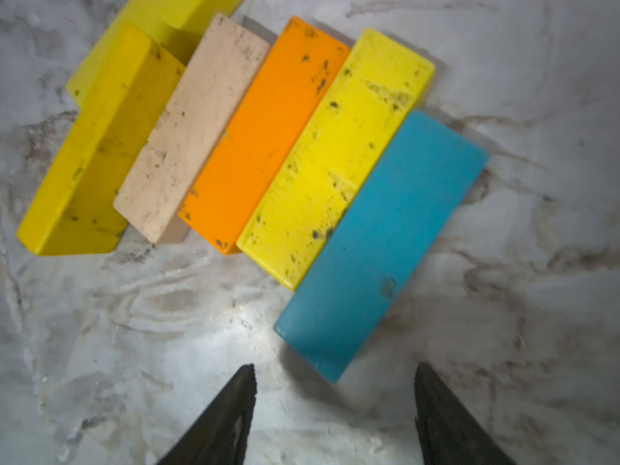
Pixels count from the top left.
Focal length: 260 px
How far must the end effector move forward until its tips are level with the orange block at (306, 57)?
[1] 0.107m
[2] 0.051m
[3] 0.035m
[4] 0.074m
[2]
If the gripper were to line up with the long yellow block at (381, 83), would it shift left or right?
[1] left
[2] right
[2]
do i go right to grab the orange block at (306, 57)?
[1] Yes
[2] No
[2]
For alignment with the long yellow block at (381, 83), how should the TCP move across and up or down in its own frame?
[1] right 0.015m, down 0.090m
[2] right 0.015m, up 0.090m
[2]
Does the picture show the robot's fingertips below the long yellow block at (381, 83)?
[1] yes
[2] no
[1]
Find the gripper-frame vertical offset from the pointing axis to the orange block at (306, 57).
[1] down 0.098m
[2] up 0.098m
[2]
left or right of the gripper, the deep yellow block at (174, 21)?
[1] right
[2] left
[2]
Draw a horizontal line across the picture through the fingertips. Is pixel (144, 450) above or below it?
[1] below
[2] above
[1]
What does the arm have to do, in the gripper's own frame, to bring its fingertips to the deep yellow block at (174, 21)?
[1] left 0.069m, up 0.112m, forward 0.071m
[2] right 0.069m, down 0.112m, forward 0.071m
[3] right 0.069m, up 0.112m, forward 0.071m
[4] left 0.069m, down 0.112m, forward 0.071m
[1]
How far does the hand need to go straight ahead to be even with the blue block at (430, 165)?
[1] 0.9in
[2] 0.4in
[1]
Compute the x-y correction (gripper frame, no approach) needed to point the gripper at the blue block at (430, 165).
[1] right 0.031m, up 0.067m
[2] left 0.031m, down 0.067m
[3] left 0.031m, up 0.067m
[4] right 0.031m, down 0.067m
[1]
